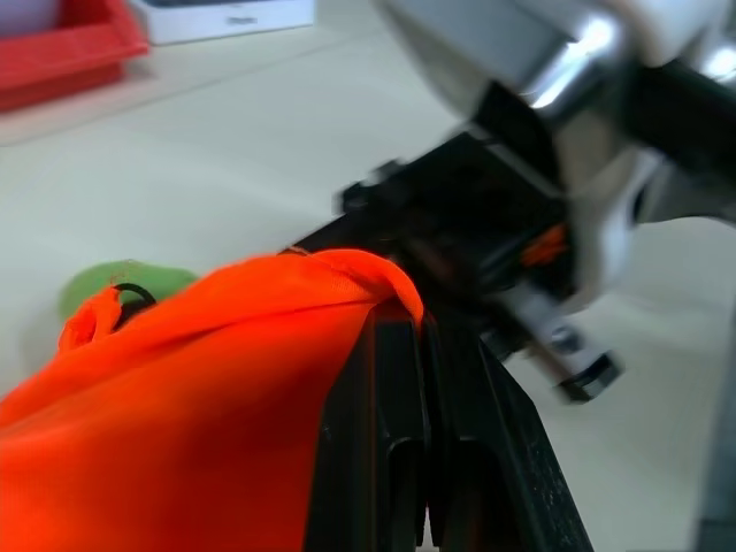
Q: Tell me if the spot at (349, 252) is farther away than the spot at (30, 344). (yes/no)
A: no
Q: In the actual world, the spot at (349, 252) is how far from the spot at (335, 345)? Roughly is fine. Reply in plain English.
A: Approximately 0.02 metres.
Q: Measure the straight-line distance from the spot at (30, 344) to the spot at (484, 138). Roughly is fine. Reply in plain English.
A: Approximately 0.18 metres.
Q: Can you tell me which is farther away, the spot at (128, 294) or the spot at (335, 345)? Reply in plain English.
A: The more distant is the spot at (128, 294).
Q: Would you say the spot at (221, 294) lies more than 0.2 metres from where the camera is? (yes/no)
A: no
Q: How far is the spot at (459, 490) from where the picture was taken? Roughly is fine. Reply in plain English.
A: 0.06 metres from the camera.
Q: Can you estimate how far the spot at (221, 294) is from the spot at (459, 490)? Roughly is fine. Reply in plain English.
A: About 0.07 metres apart.
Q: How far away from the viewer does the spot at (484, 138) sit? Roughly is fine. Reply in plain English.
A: About 0.12 metres from the camera.
